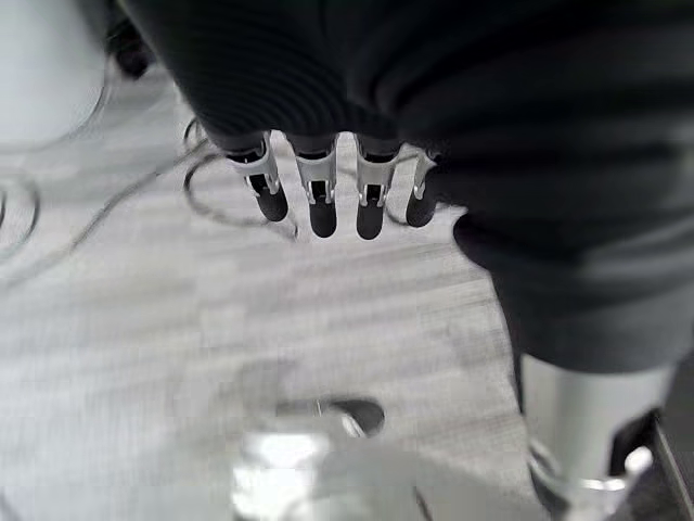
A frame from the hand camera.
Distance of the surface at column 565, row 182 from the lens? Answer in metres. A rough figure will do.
That's 0.05 metres.
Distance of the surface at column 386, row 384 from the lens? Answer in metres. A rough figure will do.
That's 0.57 metres.
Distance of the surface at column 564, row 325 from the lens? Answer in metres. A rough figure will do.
That's 0.06 metres.
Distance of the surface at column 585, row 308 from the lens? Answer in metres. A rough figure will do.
That's 0.05 metres.
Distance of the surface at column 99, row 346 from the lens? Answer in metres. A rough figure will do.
That's 0.54 metres.
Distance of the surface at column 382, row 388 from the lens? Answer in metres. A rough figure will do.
That's 0.57 metres.
